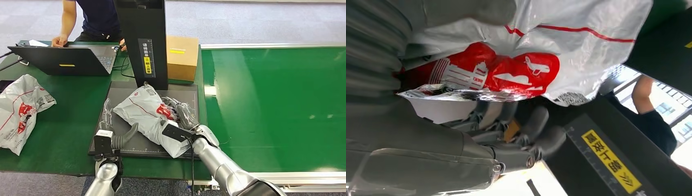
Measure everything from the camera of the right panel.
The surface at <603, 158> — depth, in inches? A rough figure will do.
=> Close to 11in.
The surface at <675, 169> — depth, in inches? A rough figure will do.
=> Close to 10in.
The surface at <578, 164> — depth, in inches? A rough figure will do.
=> Close to 11in.
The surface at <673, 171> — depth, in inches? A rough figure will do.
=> Close to 10in.
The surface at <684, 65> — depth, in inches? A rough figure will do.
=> Close to 10in.
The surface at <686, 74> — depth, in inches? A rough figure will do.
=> Close to 10in.
